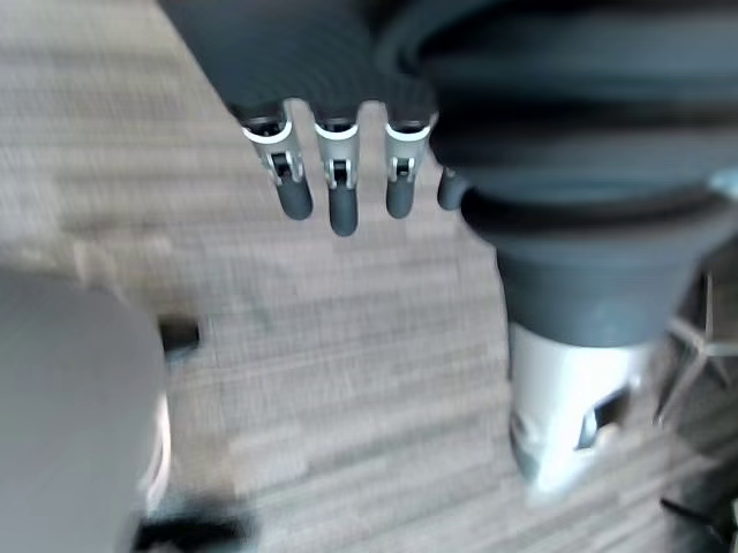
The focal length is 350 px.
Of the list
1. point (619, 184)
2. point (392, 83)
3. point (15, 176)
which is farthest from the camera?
point (15, 176)

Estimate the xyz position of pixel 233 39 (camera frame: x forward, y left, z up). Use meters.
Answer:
(0.063, 0.027, 0.045)

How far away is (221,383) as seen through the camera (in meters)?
0.53

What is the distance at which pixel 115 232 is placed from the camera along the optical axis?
0.49 m

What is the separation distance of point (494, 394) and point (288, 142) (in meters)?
0.70

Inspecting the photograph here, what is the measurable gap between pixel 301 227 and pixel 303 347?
203mm

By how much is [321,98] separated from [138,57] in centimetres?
62.8

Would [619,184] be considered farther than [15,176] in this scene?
No

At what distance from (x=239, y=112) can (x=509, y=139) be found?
3.15 inches

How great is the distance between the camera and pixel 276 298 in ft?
1.86

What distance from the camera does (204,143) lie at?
0.54m

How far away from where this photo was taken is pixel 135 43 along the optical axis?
0.51 metres

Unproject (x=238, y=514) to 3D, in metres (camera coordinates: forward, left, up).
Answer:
(0.538, 0.220, -0.354)

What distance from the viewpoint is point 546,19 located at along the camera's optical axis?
1.62 inches

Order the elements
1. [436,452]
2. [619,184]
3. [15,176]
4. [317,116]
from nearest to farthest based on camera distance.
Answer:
[619,184], [317,116], [15,176], [436,452]

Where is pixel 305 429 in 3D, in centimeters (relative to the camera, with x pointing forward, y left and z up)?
(57.9, 12.5, -23.8)

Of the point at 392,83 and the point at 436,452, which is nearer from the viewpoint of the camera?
the point at 392,83

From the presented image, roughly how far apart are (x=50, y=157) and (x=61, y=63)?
13.6 centimetres

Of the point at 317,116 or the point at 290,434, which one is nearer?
the point at 317,116

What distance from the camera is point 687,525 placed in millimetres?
921

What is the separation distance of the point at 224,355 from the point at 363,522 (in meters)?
0.38

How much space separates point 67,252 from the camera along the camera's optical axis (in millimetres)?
467

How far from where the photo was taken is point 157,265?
0.51m
